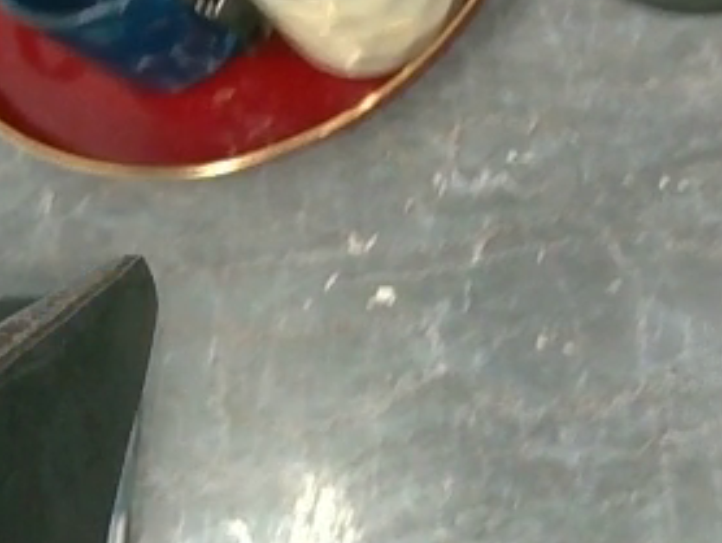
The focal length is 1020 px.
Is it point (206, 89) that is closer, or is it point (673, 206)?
point (673, 206)

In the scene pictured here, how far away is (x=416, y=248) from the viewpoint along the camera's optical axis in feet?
1.329

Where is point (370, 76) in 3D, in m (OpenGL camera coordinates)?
(0.004, 0.081, -0.419)

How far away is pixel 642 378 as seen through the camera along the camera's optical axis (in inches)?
14.57

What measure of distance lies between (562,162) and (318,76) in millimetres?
110

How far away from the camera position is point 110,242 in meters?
0.444

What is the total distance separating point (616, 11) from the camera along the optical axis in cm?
40.2

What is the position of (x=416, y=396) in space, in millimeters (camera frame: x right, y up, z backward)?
(22, -46, -393)

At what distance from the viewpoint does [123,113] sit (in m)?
0.451

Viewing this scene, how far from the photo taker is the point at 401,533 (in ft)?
1.258

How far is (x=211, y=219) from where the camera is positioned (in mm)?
433

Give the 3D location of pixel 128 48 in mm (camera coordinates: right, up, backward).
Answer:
(-90, 87, -394)

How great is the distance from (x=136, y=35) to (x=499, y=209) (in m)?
0.155

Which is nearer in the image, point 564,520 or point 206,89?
point 564,520

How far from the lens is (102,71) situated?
461 millimetres

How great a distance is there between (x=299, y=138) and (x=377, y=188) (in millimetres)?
39

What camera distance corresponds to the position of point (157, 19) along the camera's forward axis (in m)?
0.382

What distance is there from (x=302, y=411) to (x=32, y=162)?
172mm

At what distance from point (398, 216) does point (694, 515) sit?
15.6 cm

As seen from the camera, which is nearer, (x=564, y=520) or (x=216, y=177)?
(x=564, y=520)

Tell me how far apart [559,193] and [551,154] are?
0.054ft
